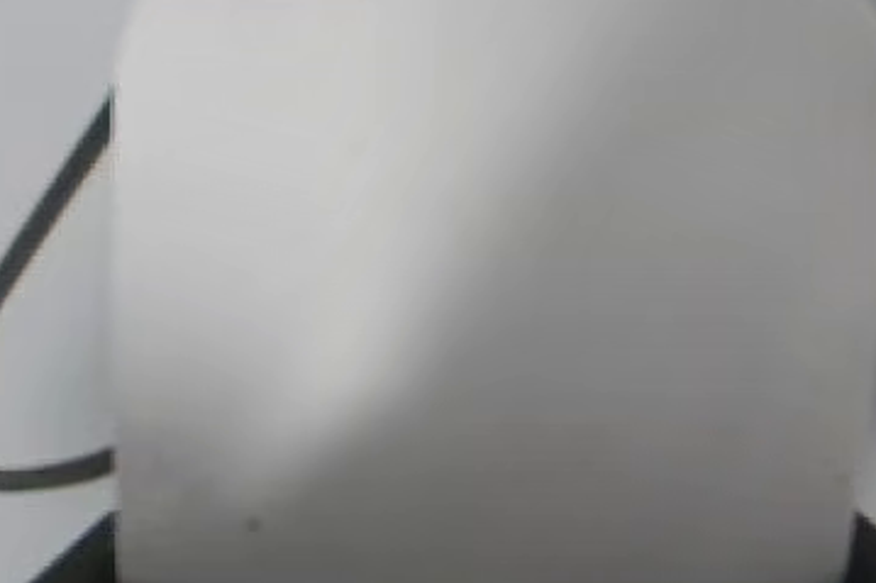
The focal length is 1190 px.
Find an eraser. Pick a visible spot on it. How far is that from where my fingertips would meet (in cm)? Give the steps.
Where the fingertips would meet: at (467, 582), depth ≈ 12.1 cm
Eraser: at (486, 425), depth ≈ 9.4 cm
Forward = object depth - fingertip depth = 9.4 - 12.1 = -2.7 cm
Right of the fingertips ≈ 0.2 cm
Down from the fingertips ≈ -1.8 cm
Total distance = √(forward² + right² + down²) = √((-2.7)² + 0.2² + (-1.8)²) = 3.3 cm
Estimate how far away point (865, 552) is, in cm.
10.5
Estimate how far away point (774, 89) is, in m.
0.090
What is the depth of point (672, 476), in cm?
9.5
